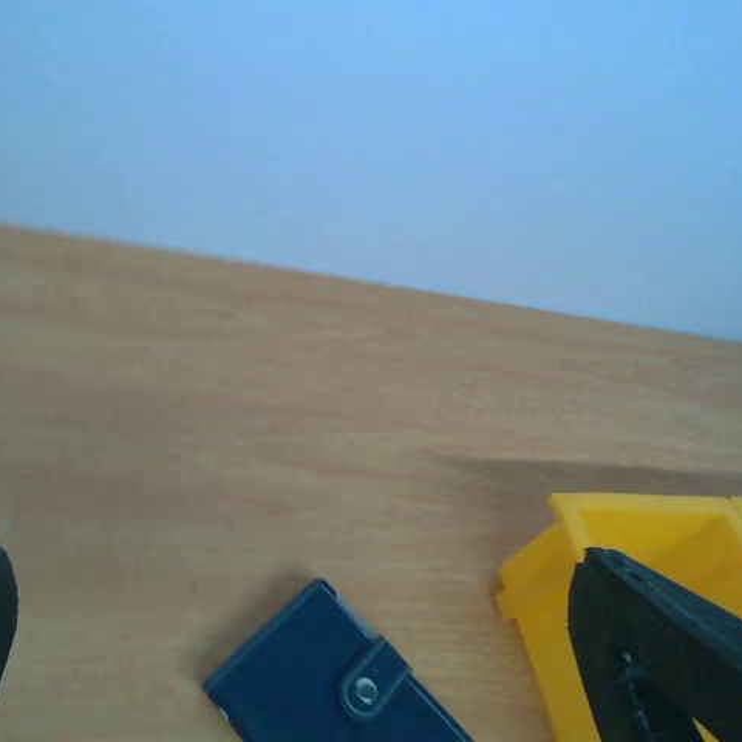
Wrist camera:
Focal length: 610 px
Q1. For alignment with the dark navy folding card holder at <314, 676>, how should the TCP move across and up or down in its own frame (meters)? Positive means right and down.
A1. [0.010, 0.175]

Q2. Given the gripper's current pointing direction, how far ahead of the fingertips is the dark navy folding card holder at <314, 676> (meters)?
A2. 0.114

